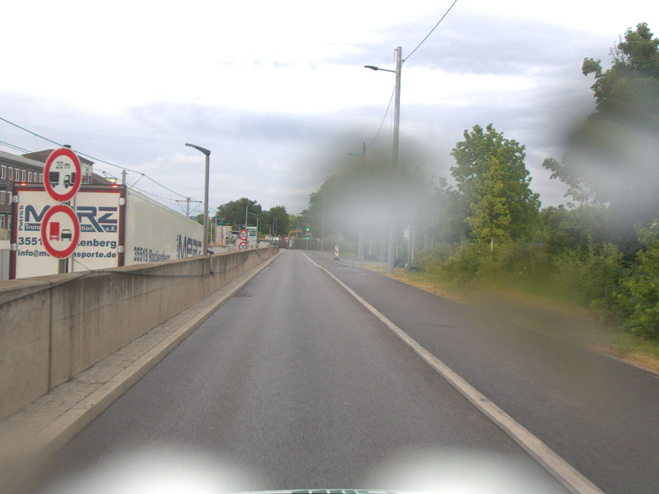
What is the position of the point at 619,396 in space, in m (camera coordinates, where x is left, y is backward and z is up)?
(-2.86, -6.67, -1.41)

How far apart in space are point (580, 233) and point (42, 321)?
2149 centimetres

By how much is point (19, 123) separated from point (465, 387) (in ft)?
18.4

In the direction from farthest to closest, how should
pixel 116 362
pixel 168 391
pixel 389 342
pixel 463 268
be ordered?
pixel 463 268
pixel 389 342
pixel 116 362
pixel 168 391

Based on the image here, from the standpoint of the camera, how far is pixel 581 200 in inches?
1058

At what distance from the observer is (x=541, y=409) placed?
6046 millimetres

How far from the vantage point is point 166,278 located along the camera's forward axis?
36.7ft

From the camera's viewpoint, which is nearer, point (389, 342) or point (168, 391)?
point (168, 391)

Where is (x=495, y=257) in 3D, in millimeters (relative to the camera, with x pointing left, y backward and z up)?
(-6066, -24468, -352)

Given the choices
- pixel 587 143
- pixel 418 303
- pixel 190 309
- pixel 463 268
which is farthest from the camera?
pixel 463 268

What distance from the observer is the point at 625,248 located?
54.9ft

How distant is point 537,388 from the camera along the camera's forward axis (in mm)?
6928

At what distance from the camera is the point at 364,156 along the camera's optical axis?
6562 cm

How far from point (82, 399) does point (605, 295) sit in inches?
422

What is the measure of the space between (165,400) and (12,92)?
3619 millimetres

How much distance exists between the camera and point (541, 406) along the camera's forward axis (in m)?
6.11

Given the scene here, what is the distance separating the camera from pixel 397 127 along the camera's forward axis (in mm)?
33860

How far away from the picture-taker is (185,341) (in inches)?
394

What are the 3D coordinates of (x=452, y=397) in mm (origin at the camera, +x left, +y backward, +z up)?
(-1237, -6731, -1446)

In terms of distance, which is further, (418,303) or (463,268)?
(463,268)

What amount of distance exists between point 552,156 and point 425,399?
55.1 ft

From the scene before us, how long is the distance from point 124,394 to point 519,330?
7.46 metres

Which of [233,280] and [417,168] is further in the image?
[417,168]
